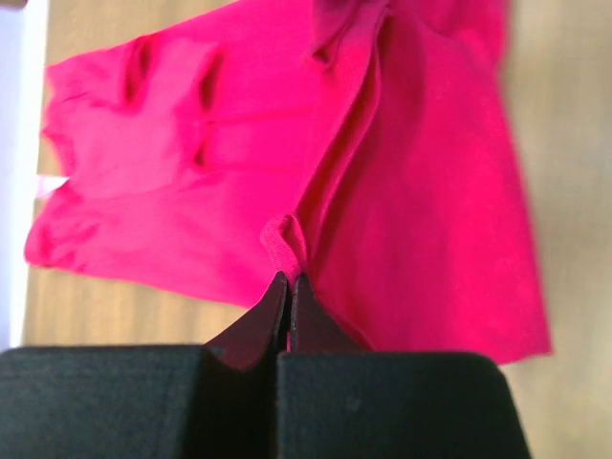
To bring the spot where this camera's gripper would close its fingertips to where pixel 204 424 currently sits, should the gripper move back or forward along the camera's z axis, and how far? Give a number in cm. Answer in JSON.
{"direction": "back", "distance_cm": 11.0}

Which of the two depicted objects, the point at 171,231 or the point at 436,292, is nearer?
the point at 436,292

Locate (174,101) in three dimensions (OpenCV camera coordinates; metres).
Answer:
(-0.114, -0.112, 0.317)

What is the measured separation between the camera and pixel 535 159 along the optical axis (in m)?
0.201

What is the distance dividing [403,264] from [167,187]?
22.5 cm

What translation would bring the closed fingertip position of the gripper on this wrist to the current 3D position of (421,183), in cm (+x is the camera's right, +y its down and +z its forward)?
(6.7, -4.6, 5.2)

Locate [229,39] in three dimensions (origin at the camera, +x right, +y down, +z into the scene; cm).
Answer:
(-6.4, -15.7, 30.1)

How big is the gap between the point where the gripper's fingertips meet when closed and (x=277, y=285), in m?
0.021

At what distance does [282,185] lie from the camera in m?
0.276

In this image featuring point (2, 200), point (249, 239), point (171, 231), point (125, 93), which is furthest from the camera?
point (2, 200)

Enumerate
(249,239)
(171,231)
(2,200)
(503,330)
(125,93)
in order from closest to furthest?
(503,330) → (249,239) → (171,231) → (125,93) → (2,200)

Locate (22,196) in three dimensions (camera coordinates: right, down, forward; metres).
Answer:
(-0.383, -0.050, 0.496)

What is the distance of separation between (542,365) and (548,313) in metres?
0.028

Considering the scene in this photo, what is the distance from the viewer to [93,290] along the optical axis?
41.1 cm

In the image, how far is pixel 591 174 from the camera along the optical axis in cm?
18.8

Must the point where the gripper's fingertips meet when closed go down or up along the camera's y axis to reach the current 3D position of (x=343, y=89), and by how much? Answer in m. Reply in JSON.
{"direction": "up", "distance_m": 0.094}

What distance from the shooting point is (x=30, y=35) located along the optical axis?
1.575 ft

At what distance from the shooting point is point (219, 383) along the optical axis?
4.3 cm

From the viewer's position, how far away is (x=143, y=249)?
345 mm

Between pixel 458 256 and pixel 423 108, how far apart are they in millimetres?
81

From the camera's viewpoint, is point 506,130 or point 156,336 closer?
point 506,130

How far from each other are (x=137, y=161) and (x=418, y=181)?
279 millimetres

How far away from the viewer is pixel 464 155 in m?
0.197

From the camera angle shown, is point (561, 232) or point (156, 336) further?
point (156, 336)

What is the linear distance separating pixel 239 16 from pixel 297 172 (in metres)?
0.141

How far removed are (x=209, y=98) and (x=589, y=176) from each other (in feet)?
0.870

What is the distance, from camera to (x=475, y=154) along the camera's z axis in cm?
19.6
